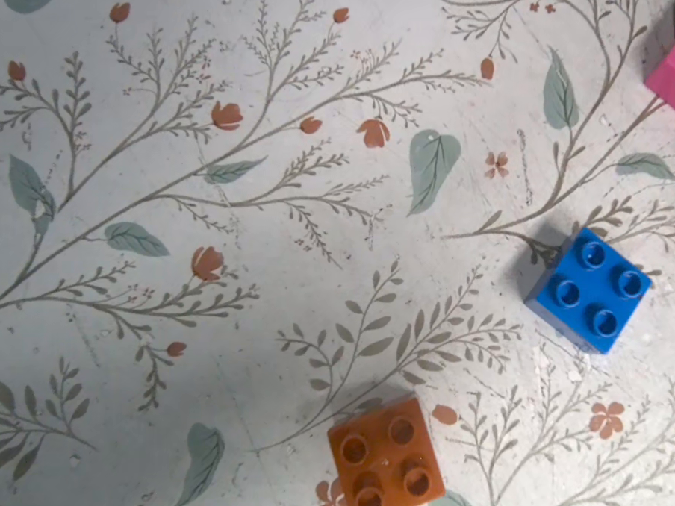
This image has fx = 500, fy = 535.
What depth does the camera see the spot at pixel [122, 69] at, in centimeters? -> 21.7 centimeters.
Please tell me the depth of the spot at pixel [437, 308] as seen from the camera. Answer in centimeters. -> 18.7 centimeters.
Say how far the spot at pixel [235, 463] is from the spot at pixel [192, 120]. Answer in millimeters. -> 120 millimeters.
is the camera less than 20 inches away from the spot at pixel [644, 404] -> Yes.
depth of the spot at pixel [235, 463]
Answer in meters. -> 0.188 meters.
